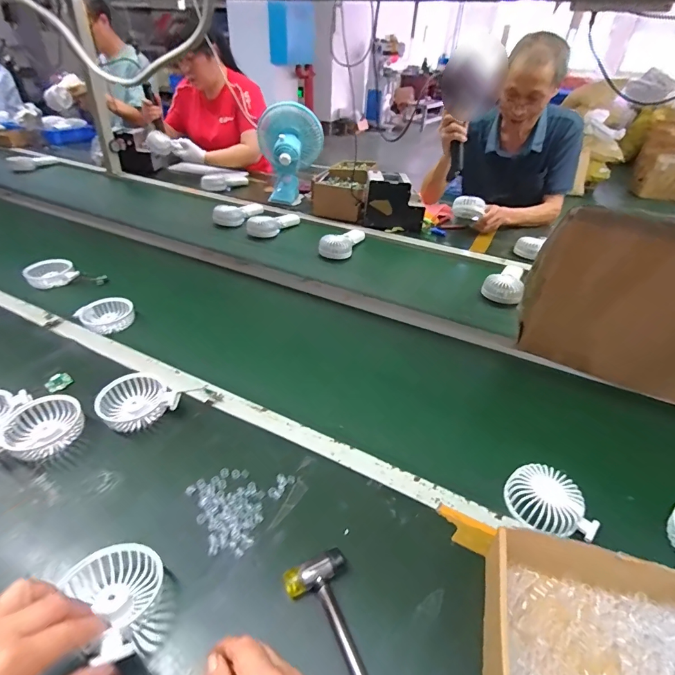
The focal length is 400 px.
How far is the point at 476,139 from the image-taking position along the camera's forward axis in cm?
134.4

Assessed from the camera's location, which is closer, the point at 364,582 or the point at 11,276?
the point at 364,582

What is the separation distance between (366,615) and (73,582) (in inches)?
11.17

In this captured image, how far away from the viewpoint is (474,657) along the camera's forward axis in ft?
1.197

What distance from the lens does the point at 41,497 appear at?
47.2 centimetres

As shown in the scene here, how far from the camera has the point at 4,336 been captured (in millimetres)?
697

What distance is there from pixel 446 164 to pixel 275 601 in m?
1.217

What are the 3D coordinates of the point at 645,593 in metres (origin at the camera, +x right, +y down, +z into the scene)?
(0.301, 0.250, 0.388)

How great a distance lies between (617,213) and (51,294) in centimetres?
125.8

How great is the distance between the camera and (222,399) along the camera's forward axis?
1.986 ft

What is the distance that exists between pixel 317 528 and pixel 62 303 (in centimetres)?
102.5

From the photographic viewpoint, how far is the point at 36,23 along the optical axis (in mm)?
1564

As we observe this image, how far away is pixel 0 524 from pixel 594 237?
0.816 m

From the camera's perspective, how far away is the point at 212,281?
3.618 feet

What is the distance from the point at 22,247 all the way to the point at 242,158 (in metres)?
0.902

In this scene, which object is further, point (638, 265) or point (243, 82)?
point (243, 82)

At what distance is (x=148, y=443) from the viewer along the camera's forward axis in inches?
20.94

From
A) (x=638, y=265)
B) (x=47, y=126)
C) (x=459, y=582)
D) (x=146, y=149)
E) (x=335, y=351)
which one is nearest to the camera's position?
(x=459, y=582)

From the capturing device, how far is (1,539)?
1.430 ft

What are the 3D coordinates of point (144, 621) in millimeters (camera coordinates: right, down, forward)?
(-180, 265, 371)

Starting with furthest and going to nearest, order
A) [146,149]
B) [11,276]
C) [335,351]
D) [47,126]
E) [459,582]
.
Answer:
[47,126], [146,149], [11,276], [335,351], [459,582]

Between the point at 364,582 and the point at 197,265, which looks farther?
the point at 197,265

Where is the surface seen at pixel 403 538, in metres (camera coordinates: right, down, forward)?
(0.074, 0.227, 0.448)
